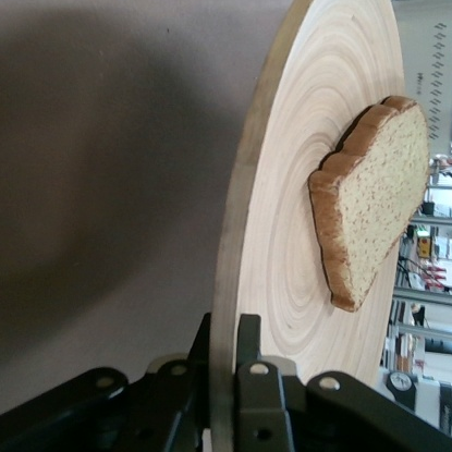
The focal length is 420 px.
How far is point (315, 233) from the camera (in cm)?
25.1
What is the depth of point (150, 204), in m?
0.25
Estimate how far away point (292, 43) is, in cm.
13.5
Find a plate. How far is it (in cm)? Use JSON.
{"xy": [284, 256], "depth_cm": 22.0}
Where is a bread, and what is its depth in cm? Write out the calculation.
Pixel: (373, 200)
Edge pixels: (322, 263), (414, 103)
Apparent size = sqrt((414 - 322)**2 + (263 - 103)**2) = 185 px
Real size ~ 12.0 cm
Distance from the camera = focal length * real size / apparent size = 420 * 12.0 / 185 = 27.2 cm
